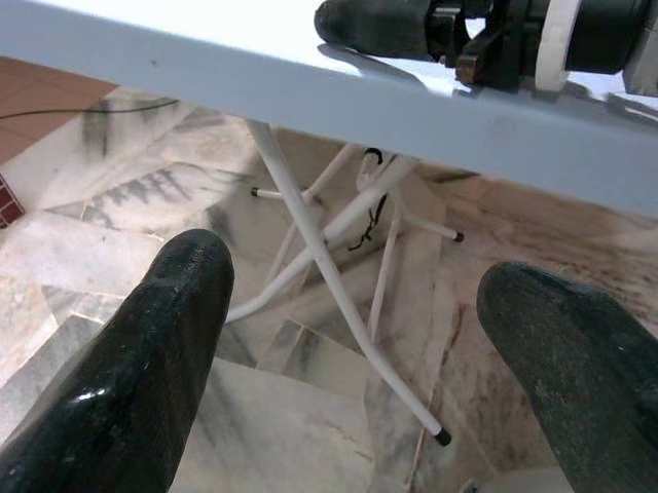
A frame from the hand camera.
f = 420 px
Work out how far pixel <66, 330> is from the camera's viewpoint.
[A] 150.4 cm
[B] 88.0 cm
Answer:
[B] 88.0 cm
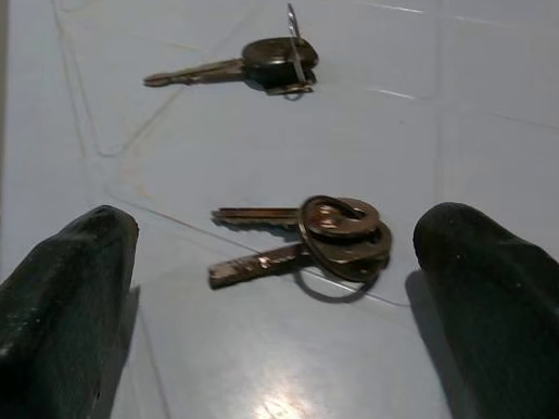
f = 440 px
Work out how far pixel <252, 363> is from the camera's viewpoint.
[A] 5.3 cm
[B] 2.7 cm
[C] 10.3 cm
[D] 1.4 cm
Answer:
[C] 10.3 cm
